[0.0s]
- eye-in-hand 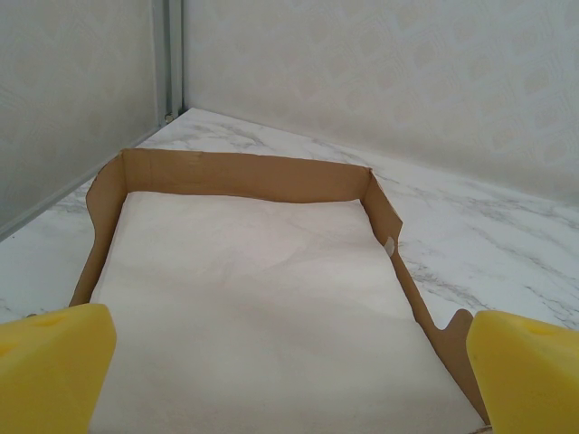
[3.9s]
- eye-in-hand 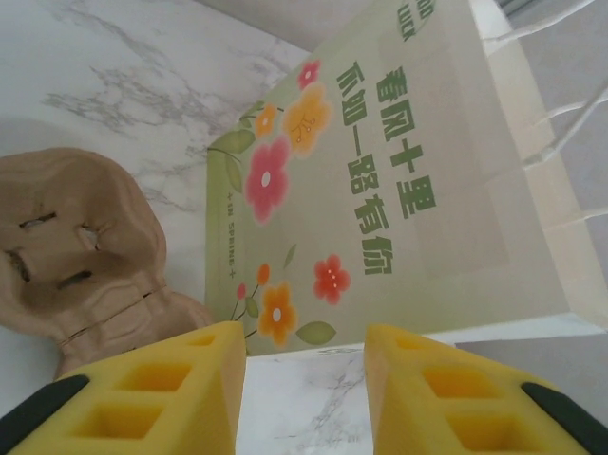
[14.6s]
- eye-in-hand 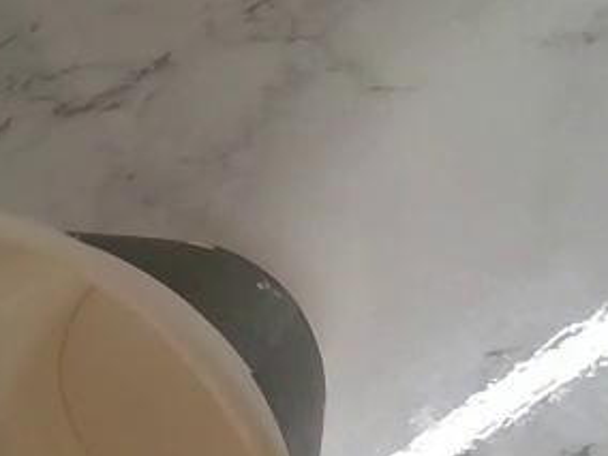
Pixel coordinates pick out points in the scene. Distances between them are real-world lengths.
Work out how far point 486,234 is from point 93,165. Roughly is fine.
93 mm
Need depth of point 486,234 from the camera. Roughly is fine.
197 mm
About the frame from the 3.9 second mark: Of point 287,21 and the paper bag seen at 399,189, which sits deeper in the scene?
point 287,21
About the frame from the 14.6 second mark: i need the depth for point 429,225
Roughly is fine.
197 mm
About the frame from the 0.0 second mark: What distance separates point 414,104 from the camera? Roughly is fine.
440 mm
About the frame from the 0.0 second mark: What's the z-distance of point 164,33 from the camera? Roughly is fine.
431 mm
